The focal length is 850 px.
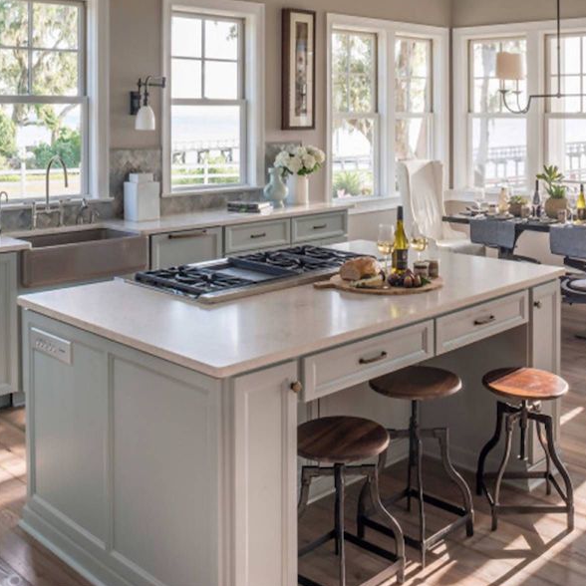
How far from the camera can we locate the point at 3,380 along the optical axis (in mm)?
4651

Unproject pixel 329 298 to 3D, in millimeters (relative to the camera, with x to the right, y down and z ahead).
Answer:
(135, 20, 3148)

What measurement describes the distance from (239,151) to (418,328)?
12.8 ft

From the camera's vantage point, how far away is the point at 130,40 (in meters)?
5.60

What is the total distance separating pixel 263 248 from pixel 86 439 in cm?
317

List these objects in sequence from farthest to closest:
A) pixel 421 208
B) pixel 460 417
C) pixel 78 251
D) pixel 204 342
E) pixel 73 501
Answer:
pixel 421 208 > pixel 78 251 > pixel 460 417 > pixel 73 501 > pixel 204 342

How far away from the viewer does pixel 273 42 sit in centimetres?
652

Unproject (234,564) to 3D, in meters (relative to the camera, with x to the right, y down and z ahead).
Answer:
(-0.17, 0.77, 2.42)

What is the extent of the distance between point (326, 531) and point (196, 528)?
973mm

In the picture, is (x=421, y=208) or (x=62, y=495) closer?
(x=62, y=495)

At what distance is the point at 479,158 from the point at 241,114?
2.69 metres

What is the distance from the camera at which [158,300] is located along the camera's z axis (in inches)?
121

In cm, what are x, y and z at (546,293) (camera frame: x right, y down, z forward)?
(110, 0, 369)

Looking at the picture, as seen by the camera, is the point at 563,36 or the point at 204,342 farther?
the point at 563,36

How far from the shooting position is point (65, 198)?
5473mm

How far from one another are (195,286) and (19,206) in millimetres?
2417

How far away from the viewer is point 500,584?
2.92 meters

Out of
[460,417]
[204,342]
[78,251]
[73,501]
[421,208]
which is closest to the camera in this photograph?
[204,342]

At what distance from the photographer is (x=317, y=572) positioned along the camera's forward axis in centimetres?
299

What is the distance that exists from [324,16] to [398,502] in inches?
179

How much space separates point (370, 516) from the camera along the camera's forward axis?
3.36 metres

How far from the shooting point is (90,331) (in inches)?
109
